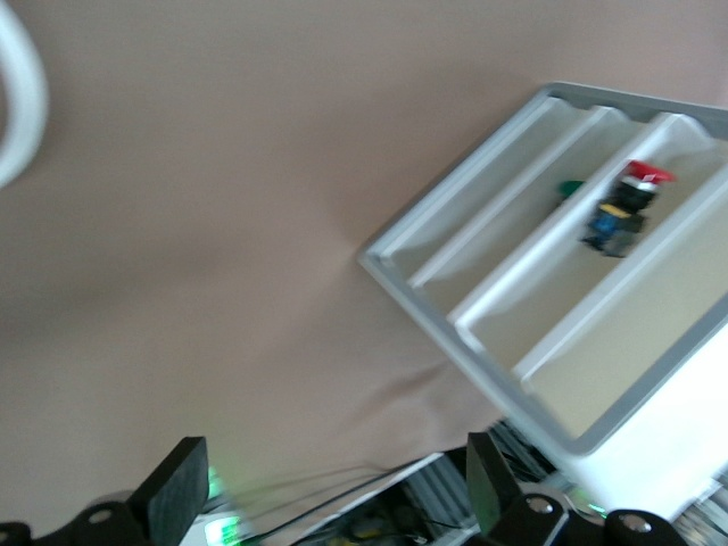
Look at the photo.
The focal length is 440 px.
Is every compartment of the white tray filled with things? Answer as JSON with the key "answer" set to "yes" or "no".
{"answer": "no"}
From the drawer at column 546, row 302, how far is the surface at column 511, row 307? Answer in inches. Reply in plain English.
Best guess: 1.1 inches.
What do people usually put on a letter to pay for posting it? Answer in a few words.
A postage stamp
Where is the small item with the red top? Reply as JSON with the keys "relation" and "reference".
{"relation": "in", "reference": "white divided tray"}
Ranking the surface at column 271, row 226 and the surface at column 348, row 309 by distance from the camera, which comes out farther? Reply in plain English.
It would be the surface at column 348, row 309.
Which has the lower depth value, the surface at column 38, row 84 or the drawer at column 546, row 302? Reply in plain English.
It's the surface at column 38, row 84.
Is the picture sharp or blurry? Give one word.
Blurry
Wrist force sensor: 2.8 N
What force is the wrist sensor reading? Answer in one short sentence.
The wrist sensor reads 2.8 N.
